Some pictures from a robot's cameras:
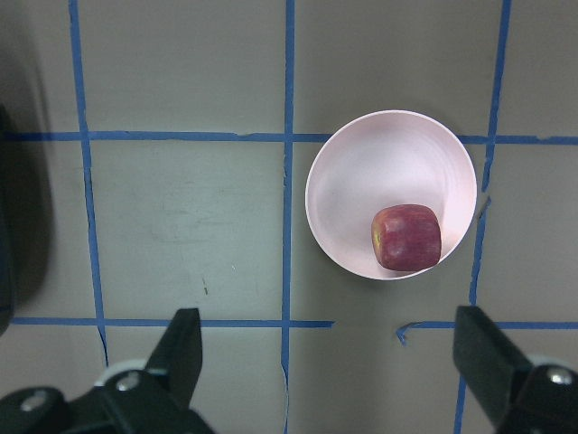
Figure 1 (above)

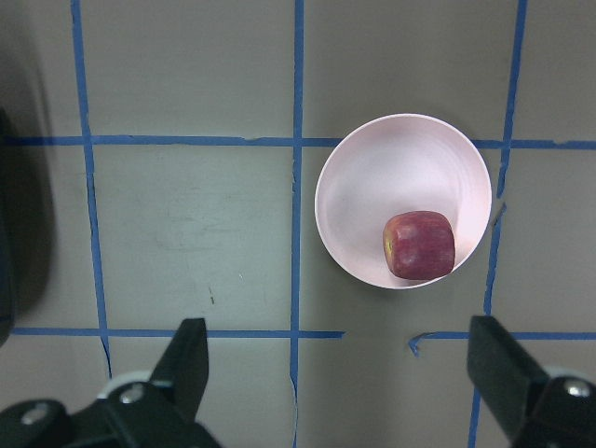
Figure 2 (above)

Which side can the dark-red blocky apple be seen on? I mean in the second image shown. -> right
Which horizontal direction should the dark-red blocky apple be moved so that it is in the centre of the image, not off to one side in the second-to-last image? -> left
